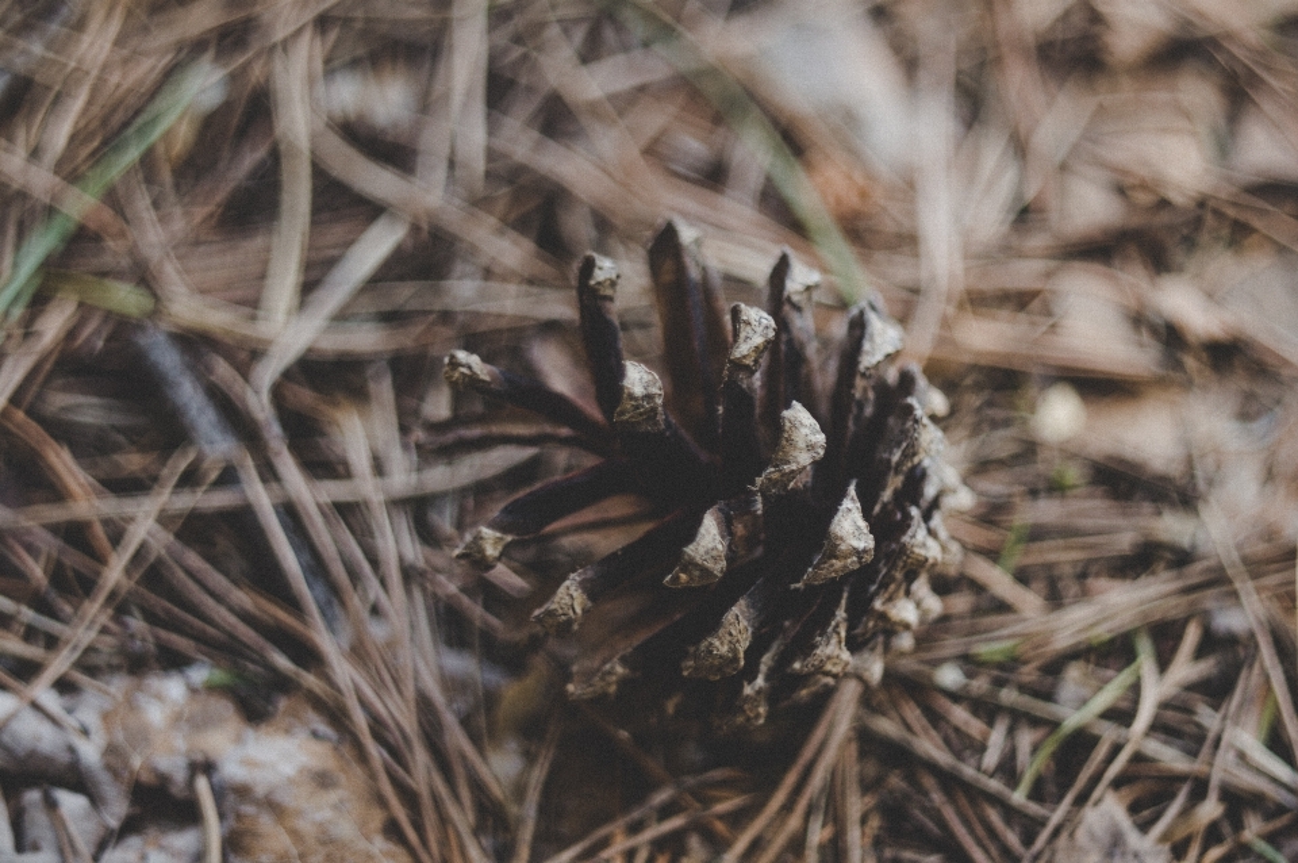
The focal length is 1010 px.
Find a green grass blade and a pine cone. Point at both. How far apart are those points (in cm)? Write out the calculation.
Green grass blade: pixel (1083, 716), depth ≈ 10.1 cm
Pine cone: pixel (738, 490), depth ≈ 8.9 cm
Difference across the image ≈ 4.3 cm
Depth difference = 10.1 - 8.9 = 1.2 cm
Total distance = √(difference across the image² + depth difference²) = √(4.3² + 1.2²) = 4.5 cm
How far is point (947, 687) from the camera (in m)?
0.104
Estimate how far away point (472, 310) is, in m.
0.120
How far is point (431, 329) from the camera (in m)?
0.119
